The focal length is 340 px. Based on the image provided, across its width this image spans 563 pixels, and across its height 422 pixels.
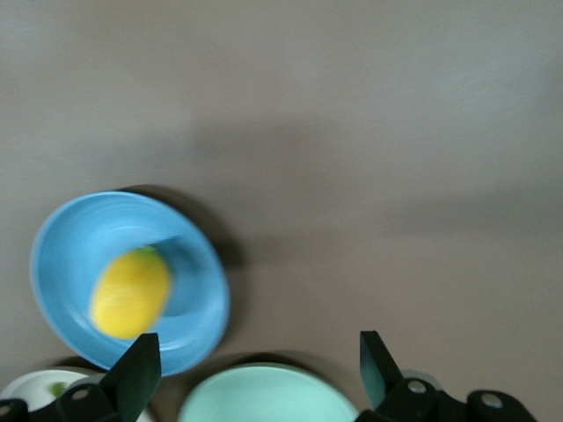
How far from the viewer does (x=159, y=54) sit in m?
0.29

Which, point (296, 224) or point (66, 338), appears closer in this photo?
point (296, 224)

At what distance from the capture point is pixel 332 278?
1.058ft

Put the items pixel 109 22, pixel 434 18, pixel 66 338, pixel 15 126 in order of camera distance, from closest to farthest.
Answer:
pixel 434 18, pixel 109 22, pixel 15 126, pixel 66 338

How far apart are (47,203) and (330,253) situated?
28.6 cm

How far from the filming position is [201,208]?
1.050 feet

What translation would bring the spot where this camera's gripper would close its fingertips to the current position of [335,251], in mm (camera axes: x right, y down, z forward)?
(59, -24, 151)

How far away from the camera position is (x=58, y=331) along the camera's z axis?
353 mm

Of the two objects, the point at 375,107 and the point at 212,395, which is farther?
the point at 212,395

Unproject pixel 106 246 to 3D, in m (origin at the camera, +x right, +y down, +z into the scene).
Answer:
(-0.176, 0.034, 0.336)

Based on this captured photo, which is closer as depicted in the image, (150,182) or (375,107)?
(375,107)

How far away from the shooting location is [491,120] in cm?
26.7

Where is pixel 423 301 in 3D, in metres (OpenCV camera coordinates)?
(0.131, 0.083, 0.317)

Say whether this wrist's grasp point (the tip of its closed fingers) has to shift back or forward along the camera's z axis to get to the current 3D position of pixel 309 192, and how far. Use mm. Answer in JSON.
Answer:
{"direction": "forward", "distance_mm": 139}

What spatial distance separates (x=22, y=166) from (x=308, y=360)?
0.35 meters

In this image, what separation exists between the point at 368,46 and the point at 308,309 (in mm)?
241

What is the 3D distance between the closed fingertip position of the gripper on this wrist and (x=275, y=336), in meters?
0.20

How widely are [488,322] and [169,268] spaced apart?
1.005ft

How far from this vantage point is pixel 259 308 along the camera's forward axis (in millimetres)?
342

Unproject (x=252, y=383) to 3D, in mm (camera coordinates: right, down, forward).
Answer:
(-32, 181, 357)

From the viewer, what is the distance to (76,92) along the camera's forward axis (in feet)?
1.00

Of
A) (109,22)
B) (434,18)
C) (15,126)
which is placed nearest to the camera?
(434,18)

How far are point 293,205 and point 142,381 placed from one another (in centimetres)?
20.2

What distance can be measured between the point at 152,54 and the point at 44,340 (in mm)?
344

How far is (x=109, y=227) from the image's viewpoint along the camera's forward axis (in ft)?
1.08

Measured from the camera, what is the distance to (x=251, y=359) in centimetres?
36.0

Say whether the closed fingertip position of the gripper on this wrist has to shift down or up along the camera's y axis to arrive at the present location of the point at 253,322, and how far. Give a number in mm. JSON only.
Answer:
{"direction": "down", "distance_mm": 52}
